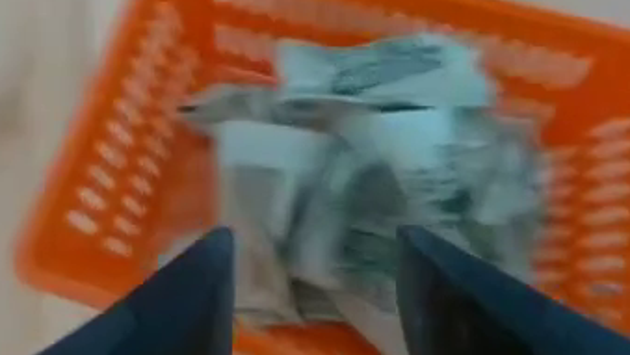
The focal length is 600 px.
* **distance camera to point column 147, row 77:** 18.1 centimetres
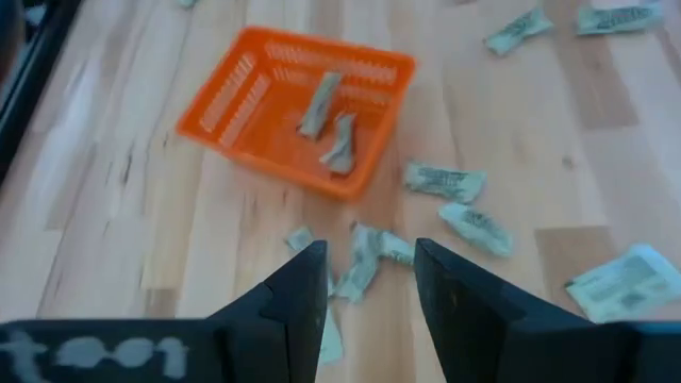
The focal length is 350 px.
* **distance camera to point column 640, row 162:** 24.0 centimetres
